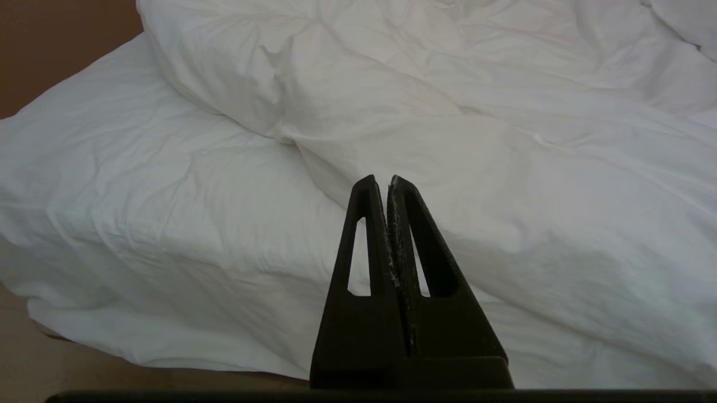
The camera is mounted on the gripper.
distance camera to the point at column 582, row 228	0.359 meters.
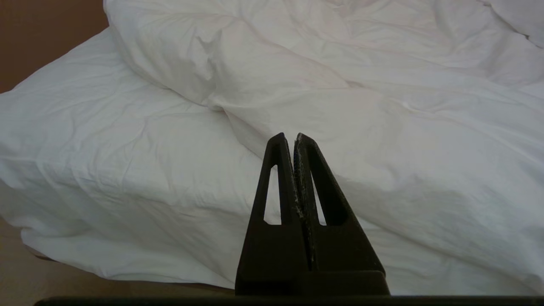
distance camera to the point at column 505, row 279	0.383 meters.
